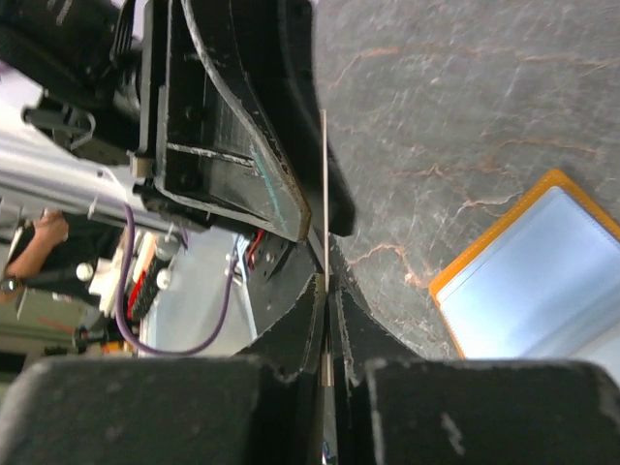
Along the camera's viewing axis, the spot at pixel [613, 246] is 18 cm out.
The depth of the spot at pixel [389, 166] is 35 cm.
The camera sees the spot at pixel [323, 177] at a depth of 17 cm.
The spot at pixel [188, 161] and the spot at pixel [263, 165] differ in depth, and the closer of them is the spot at pixel [263, 165].
